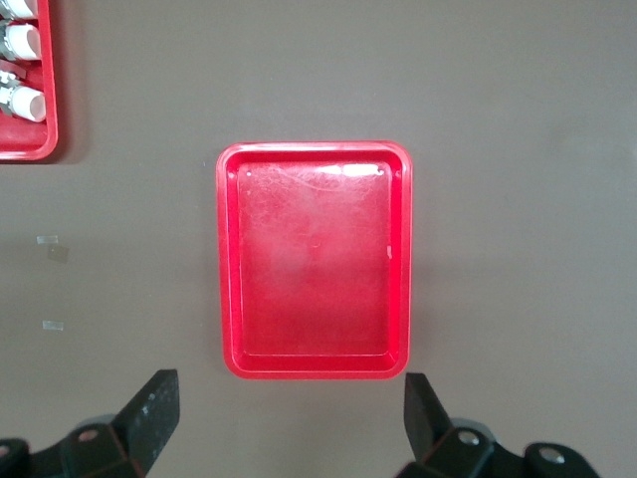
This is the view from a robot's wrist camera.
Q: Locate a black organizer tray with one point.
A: I'd need a view that shows the black organizer tray, and this one doesn't.
Q: What is the direct line distance between the surface at <468, 319> and the surface at <390, 454>?
A: Roughly 0.243 metres.
Q: Which is closer to where the photo was taken from, the surface at <122, 419> or the surface at <396, 258>?
A: The surface at <122, 419>.
Q: Check whether the distance from the camera to the tray located at <313, 280> is below 0.7 metres. (yes/no)
A: Yes.
